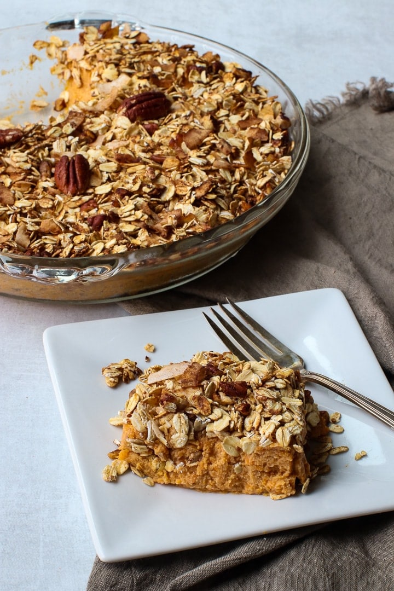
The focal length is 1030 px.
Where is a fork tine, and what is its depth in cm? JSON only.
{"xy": [236, 338], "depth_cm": 50.2}
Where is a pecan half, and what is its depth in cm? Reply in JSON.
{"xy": [145, 106], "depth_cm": 60.1}
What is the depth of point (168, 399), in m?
0.444
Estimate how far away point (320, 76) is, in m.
0.767
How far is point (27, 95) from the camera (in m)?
0.687
